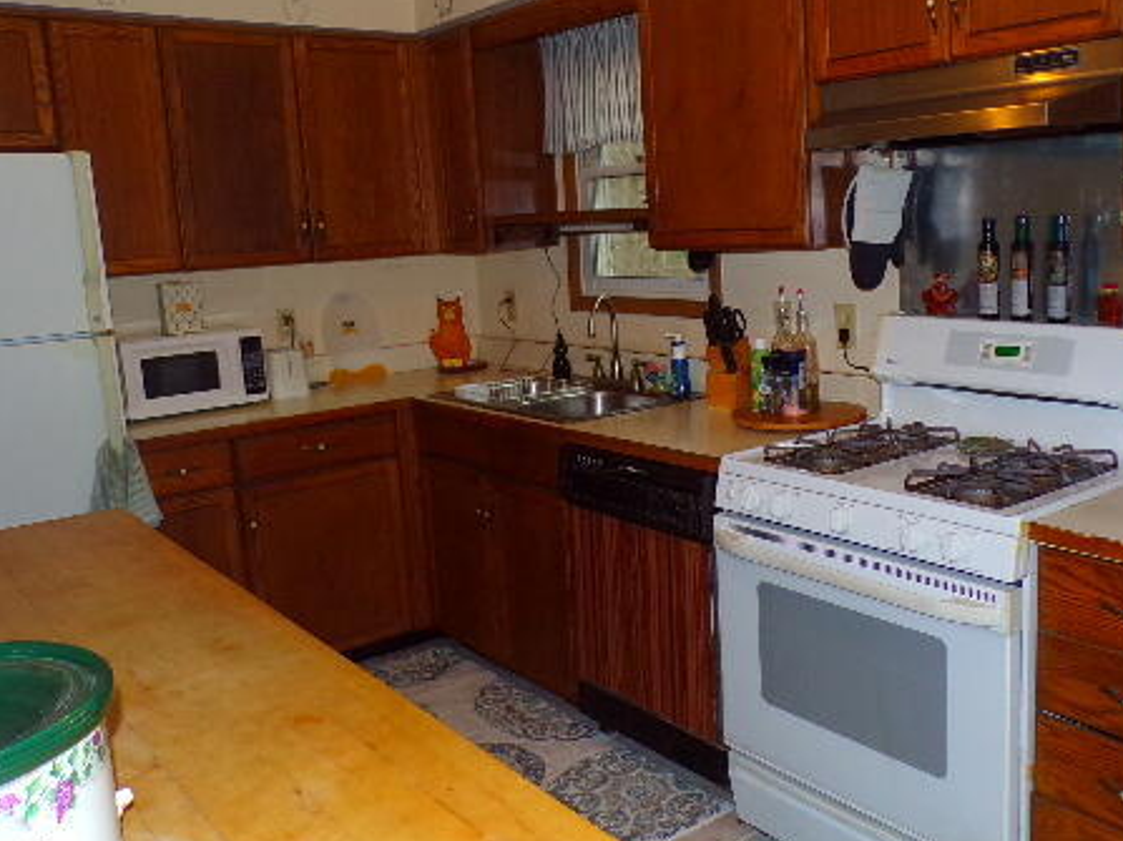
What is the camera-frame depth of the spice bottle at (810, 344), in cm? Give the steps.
Edges: (800, 290), (816, 413)
Physical span parallel to the image plane ≈ 32.3 cm
Span in pixels = sqrt((816 - 800)^2 + (413 - 290)^2) = 124 px
Focal length ≈ 1110 px
Distance from the camera = focal length * physical span / span in pixels = 1110 * 32.3 / 124 = 289.1 cm
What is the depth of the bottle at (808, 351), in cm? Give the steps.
Edges: (800, 289), (816, 413)
Physical span parallel to the image plane ≈ 32.7 cm
Span in pixels = sqrt((816 - 800)^2 + (413 - 289)^2) = 125 px
Distance from the camera = focal length * physical span / span in pixels = 1110 * 32.7 / 125 = 290.4 cm
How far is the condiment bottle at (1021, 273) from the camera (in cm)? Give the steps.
Edges: (1021, 213), (1021, 320)
Physical span parallel to the image plane ≈ 23.9 cm
Span in pixels = 320 - 213 = 107 px
Distance from the camera = focal length * physical span / span in pixels = 1110 * 23.9 / 107 = 247.9 cm
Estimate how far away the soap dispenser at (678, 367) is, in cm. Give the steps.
Edges: (678, 334), (681, 400)
Physical span parallel to the image plane ≈ 19.7 cm
Span in pixels = sqrt((681 - 678)^2 + (400 - 334)^2) = 66 px
Distance from the camera = focal length * physical span / span in pixels = 1110 * 19.7 / 66 = 331.3 cm
